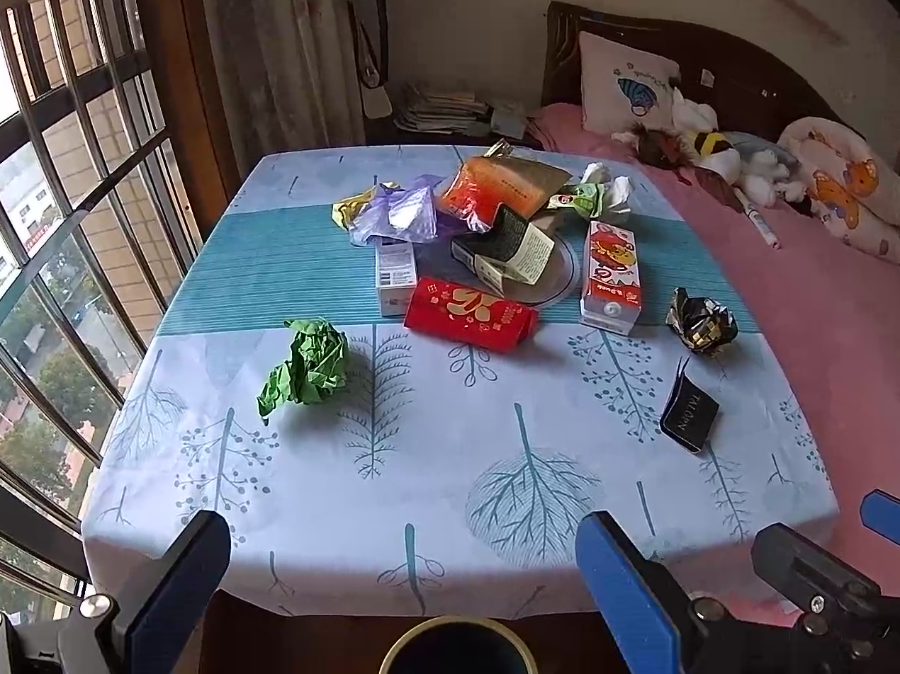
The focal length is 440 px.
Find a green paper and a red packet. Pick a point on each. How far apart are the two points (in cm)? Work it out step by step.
Green paper: pixel (311, 374), depth ≈ 30.1 cm
Red packet: pixel (448, 311), depth ≈ 33.7 cm
Difference across the image ≈ 11.3 cm
Depth difference = 33.7 - 30.1 = 3.6 cm
Straight-line distance = √(difference across the image² + depth difference²) = √(11.3² + 3.6²) = 11.9 cm
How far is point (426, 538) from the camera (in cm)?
26.5
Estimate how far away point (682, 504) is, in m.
0.27
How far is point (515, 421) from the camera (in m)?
0.32
